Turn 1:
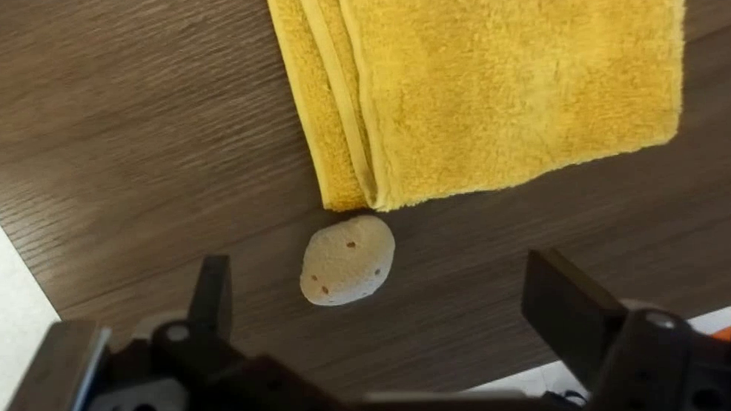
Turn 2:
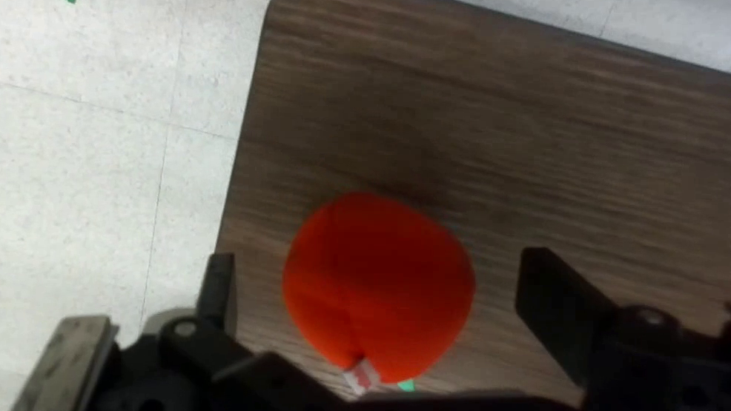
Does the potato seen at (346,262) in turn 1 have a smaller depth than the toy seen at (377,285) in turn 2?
No
